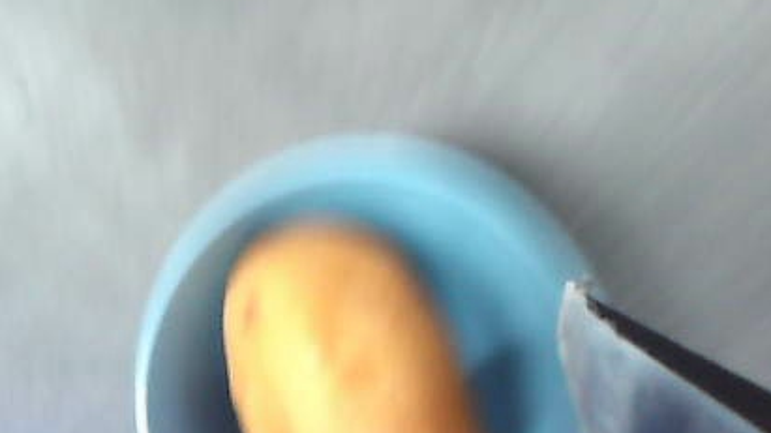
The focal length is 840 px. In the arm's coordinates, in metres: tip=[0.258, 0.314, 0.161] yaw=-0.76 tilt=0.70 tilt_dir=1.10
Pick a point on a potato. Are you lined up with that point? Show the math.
Potato: at (351, 403)
Spot straight below the gripper: (358, 345)
Error right in the picture ≈ -0.002 m
Error up in the picture ≈ -0.014 m
Picture right, in the arm's axes = (cos(yaw), sin(yaw)) = (cos(-0.76), sin(-0.76)) = (0.725, -0.689)
Picture up, in the arm's axes = (-sin(yaw), cos(yaw)) = (0.689, 0.725)
Move = error right × picture right + error up × picture up = -0.002 × (0.725, -0.689) + (-0.014) × (0.689, 0.725) = (-0.011, -0.009) m
Goal = tip + move = (0.258, 0.314) + (-0.011, -0.009) = (0.247, 0.305) m
Distance to move = √((-0.011)² + (-0.009)²) = 0.014 m
Lined up (within 0.02 m)? 0.014 < 0.02, so yes
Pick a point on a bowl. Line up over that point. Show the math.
Bowl: at (186, 319)
Spot straight below the gripper: (358, 345)
Error right in the picture ≈ -0.050 m
Error up in the picture ≈ 0.008 m
Picture right, in the arm's axes = (cos(yaw), sin(yaw)) = (cos(-0.76), sin(-0.76)) = (0.725, -0.689)
Picture up, in the arm's axes = (-sin(yaw), cos(yaw)) = (0.689, 0.725)
Move = error right × picture right + error up × picture up = -0.050 × (0.725, -0.689) + 0.008 × (0.689, 0.725) = (-0.031, 0.040) m
Goal = tip + move = (0.258, 0.314) + (-0.031, 0.040) = (0.227, 0.354) m
Distance to move = √((-0.031)² + 0.040²) = 0.051 m
Lined up already (within 0.02 m)? 0.051 ≥ 0.02, so no
